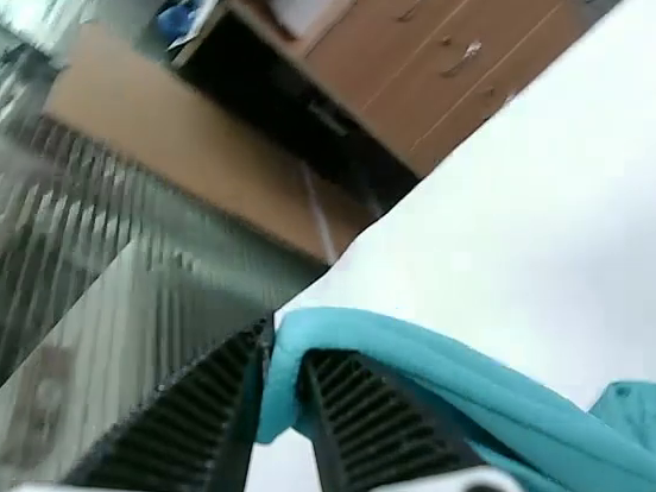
Question: How far is the surface at 561,74 from where the picture was taken?
[A] 52.2 cm
[B] 83.6 cm
[C] 32.6 cm
Answer: A

Question: What's the range from the camera to the surface at 220,155?
[A] 37.8 cm
[B] 95.6 cm
[C] 152.0 cm
[D] 60.1 cm
Answer: C

Question: Let me know the depth of the surface at 593,319.
[A] 55.5 cm
[B] 80.6 cm
[C] 38.2 cm
Answer: C

Question: Which one is farther, camera-wise: the surface at 622,250 or the surface at 263,292?
[A] the surface at 622,250
[B] the surface at 263,292
Answer: B

Question: In this picture, how far from the camera is the surface at 587,212?
[A] 74.0 cm
[B] 14.5 cm
[C] 25.0 cm
[D] 43.0 cm
Answer: D

Question: depth from camera for the surface at 349,102
[A] 135.5 cm
[B] 213.5 cm
Answer: A

Question: Estimate the true distance between the surface at 561,74 and the surface at 349,102.
[A] 184.0 cm
[B] 388.1 cm
[C] 87.2 cm
[D] 41.4 cm
Answer: C

